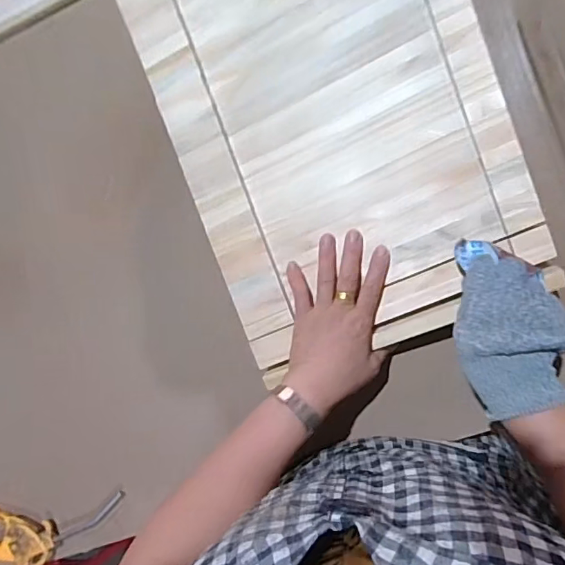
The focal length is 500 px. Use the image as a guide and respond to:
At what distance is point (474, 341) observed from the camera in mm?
399

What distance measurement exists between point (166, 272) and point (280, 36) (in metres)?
0.270

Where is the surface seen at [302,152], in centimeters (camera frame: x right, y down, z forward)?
(2.2, -12.4, 51.9)

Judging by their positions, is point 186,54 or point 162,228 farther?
point 162,228

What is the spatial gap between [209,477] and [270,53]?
0.400 m

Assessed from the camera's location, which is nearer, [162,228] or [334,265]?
[334,265]

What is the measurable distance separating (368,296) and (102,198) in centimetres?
35.2

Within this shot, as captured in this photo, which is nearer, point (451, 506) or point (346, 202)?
point (451, 506)

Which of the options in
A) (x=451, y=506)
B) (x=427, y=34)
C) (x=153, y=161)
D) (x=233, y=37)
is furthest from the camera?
(x=153, y=161)

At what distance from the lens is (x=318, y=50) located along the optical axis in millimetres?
511

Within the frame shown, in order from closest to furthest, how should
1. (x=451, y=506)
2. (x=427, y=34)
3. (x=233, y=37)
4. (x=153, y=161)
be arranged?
(x=451, y=506)
(x=427, y=34)
(x=233, y=37)
(x=153, y=161)

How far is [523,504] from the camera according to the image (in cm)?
38.3

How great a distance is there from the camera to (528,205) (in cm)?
44.4

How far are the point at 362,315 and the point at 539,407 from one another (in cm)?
17.4

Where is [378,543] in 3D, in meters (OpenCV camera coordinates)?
(0.045, 0.123, 0.218)

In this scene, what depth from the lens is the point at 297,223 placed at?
51.5cm

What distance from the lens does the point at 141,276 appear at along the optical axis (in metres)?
0.597

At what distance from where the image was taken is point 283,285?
0.511 m

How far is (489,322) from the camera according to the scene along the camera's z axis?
39.2 centimetres

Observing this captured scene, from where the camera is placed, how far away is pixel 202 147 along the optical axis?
1.742 ft

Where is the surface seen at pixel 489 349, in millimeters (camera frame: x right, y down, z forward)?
(167, 55, 388)

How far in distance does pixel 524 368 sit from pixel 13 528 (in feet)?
1.933

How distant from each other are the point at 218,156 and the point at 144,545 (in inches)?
14.31
